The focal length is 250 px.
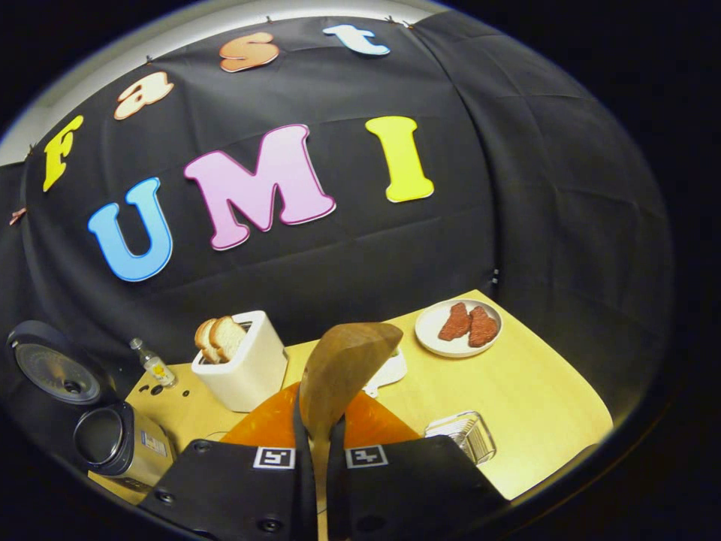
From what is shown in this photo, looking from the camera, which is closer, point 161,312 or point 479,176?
point 161,312

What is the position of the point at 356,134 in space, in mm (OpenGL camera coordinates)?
(7, 425, -567)

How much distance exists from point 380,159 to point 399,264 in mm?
350

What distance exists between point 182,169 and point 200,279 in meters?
0.360

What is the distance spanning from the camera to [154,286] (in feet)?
1.682

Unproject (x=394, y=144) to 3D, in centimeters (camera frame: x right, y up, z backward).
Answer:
(11.5, 40.8, -60.3)

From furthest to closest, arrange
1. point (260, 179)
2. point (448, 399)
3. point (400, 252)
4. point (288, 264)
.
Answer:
1. point (400, 252)
2. point (288, 264)
3. point (260, 179)
4. point (448, 399)

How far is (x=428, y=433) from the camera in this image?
23.1cm

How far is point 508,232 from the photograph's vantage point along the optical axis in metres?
0.750

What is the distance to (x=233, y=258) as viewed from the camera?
1.885 ft

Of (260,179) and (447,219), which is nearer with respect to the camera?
(260,179)

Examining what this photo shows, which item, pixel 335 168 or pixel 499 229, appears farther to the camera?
pixel 499 229

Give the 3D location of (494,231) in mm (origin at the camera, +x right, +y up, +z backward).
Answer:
(514, 168, -798)

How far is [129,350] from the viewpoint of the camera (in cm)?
51.2

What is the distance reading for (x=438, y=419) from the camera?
0.308 meters

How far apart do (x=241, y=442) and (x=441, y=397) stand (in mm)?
391

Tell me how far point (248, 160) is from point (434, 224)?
567mm

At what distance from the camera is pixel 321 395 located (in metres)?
0.081

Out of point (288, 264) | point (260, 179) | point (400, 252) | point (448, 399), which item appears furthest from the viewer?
point (400, 252)

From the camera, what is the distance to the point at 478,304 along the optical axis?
0.555 metres

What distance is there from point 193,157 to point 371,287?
0.664 metres

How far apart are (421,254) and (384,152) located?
14.13 inches

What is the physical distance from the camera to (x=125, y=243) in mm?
446
